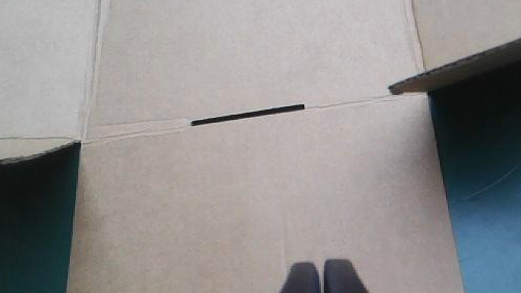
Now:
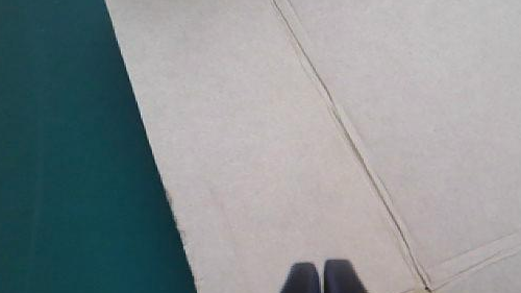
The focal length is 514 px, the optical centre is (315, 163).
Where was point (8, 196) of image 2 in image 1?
out of view
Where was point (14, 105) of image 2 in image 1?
out of view
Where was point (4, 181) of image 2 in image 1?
out of view
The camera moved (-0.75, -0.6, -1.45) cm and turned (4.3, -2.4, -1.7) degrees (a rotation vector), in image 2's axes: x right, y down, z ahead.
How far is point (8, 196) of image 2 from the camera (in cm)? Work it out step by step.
Match in image 1: out of view, so can't triangulate
Estimated depth ≈ 29.2 cm
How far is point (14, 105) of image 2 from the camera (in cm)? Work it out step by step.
Match in image 1: out of view, so can't triangulate
Estimated depth ≈ 31.5 cm
